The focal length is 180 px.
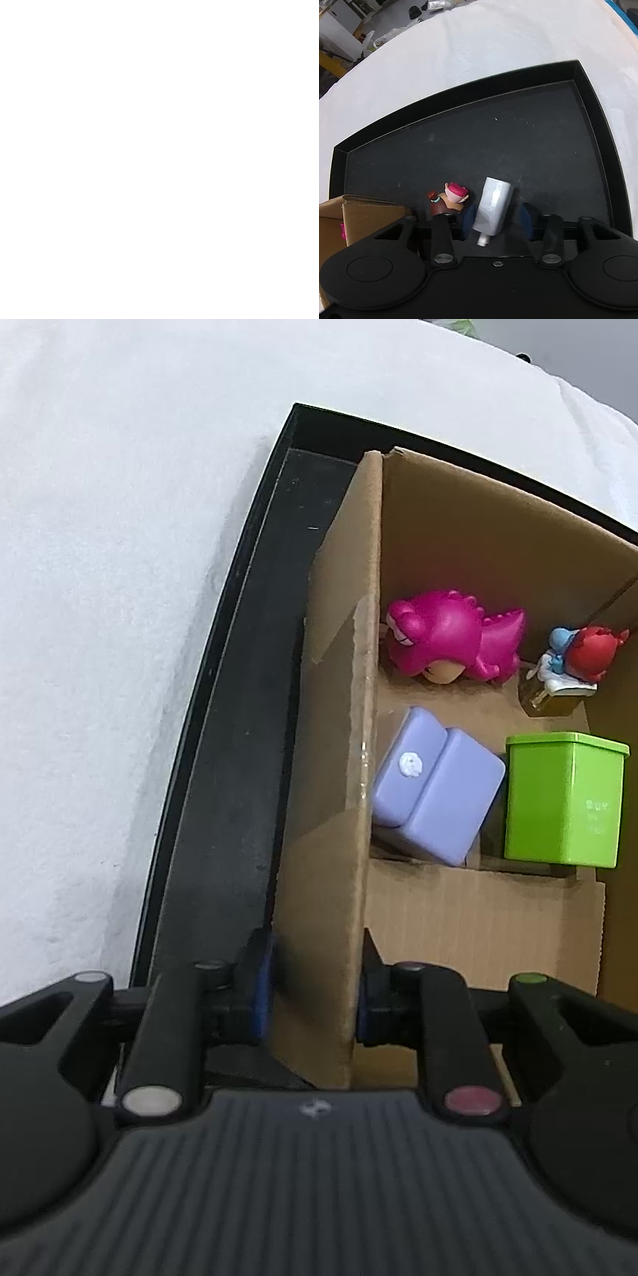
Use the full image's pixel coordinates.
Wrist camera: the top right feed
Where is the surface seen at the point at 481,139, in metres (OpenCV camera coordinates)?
(0.003, -0.022, 0.200)

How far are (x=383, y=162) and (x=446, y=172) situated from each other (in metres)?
0.112

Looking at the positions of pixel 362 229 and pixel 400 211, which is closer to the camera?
pixel 362 229

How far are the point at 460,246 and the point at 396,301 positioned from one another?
153mm

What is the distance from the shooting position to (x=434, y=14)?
1052 millimetres

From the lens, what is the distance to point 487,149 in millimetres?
195

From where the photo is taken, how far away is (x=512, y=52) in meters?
0.219

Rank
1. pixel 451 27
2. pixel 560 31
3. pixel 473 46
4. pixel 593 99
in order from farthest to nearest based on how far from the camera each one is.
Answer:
pixel 451 27, pixel 473 46, pixel 560 31, pixel 593 99

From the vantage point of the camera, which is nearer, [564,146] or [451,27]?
[564,146]

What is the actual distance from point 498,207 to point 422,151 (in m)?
0.130

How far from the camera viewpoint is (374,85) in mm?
313

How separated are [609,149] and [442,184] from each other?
0.573 feet

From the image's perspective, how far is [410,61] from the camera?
288mm

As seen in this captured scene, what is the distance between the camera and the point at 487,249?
168mm

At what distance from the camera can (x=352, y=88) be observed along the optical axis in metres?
0.355

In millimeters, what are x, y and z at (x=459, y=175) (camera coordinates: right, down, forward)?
(-21, 17, 198)

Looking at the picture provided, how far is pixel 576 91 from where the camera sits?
17.6 centimetres
